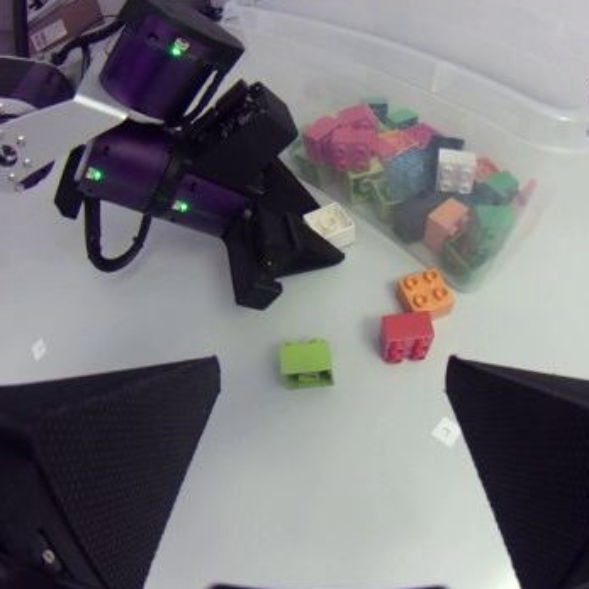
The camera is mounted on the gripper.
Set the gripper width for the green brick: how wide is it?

33mm.

